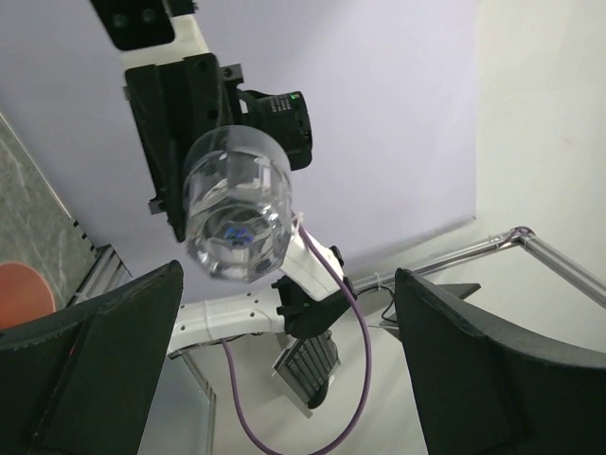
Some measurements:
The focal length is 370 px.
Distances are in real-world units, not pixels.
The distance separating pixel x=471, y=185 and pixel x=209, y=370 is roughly 88.2 cm.
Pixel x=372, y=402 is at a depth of 127.3 cm.
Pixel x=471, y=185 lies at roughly 93.8 cm from the camera.
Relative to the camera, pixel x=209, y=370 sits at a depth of 107.4 cm.
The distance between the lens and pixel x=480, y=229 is 102.2 cm.
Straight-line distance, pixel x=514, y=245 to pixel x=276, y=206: 91.6 cm.
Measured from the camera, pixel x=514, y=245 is 91.0 cm away.
